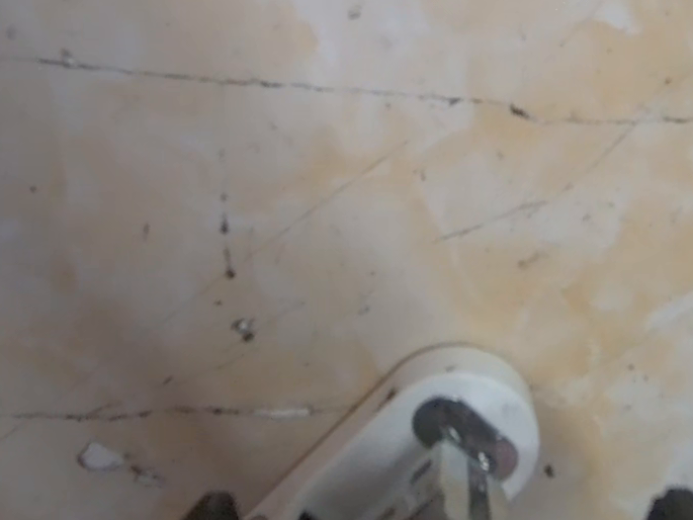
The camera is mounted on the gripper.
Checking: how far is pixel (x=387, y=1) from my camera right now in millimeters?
About 94 millimeters
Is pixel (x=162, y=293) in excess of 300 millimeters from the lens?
No
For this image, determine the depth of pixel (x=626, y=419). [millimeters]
About 122 millimeters
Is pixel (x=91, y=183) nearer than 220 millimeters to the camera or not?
Yes
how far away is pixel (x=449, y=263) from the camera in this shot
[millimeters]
About 112 millimeters
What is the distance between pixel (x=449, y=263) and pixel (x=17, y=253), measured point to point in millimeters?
About 68 millimeters
